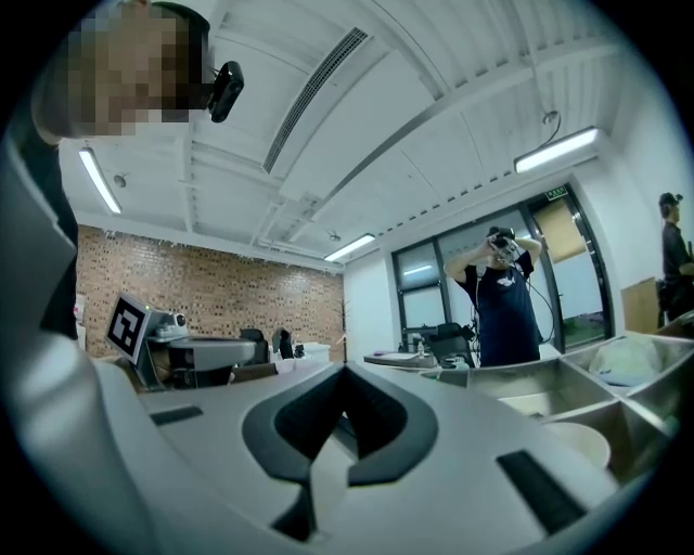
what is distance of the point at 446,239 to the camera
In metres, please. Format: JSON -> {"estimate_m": 2.805}
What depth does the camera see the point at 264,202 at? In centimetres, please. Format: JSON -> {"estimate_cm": 220.1}
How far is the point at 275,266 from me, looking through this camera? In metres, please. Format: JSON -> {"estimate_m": 3.353}
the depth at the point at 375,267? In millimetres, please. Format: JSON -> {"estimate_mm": 3521}
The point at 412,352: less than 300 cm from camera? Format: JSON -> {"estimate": true}
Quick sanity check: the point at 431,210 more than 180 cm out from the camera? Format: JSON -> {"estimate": true}
